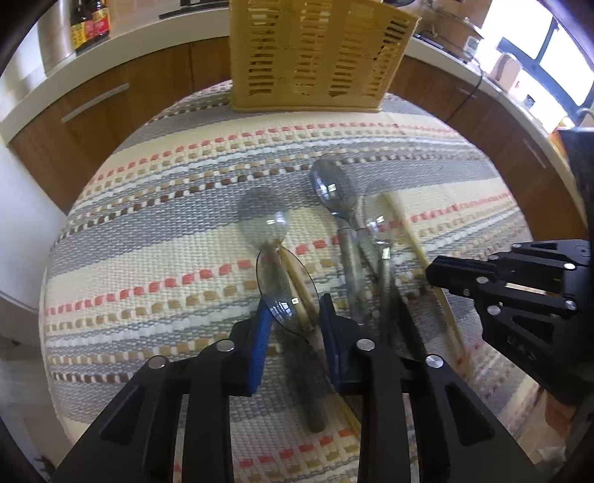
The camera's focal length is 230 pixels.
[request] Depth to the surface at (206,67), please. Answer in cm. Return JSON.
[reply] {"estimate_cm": 27}
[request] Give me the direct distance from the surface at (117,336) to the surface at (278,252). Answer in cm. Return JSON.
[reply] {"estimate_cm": 13}
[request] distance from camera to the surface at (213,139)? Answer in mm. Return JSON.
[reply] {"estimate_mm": 187}
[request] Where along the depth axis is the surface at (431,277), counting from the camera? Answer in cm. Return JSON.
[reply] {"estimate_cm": 14}
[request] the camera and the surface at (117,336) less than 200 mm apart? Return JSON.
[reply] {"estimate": true}
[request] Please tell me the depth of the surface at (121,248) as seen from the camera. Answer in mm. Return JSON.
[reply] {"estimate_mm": 134}
